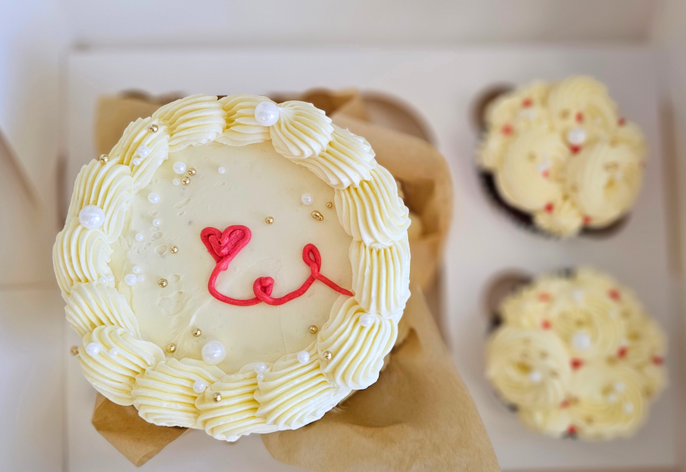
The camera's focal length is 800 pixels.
<question>How much deeper does the cupcake @ 576,356 sit in the image than the red icing smile @ 262,284 (cm)?</question>
<answer>9.2 cm</answer>
<question>Less than 10 cm from the camera: is that where the round cake @ 233,266 is? Reply YES or NO.</question>
<answer>NO</answer>
<question>Please verify whether the lens is less than 14 cm from pixel 244,351. Reply YES or NO.</question>
<answer>NO</answer>
<question>Say the depth of pixel 30,131. Measure in cm.</question>
<answer>31.5 cm</answer>
<question>Depth estimate for pixel 30,265, please. Measure in cm.</question>
<answer>31.0 cm</answer>
<question>Pixel 496,6 is how far from the camera (cm)?</question>
<answer>38.7 cm</answer>
<question>Could you work out the distance between the red icing smile @ 262,284 and the cupcake @ 576,356 (cm)?</question>
<answer>16.2 cm</answer>
